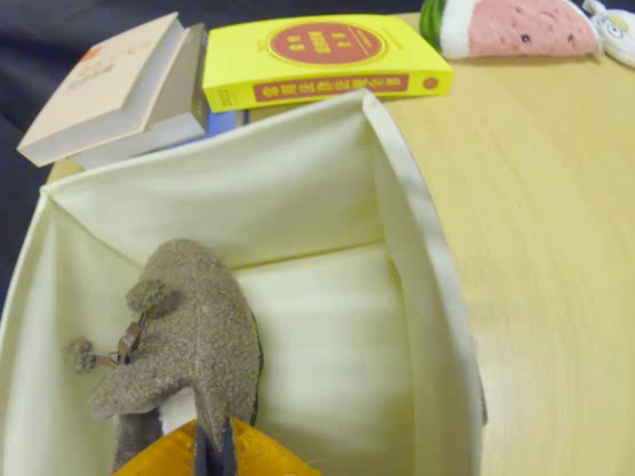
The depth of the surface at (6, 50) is 0.478 m.
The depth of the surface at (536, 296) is 0.252 m.
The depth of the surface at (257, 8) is 0.574 m.
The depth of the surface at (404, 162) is 0.134 m.
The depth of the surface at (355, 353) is 0.238 m.
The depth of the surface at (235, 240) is 0.236 m.
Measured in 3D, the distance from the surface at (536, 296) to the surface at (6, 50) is 1.006 m.
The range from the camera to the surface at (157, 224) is 0.209 m.
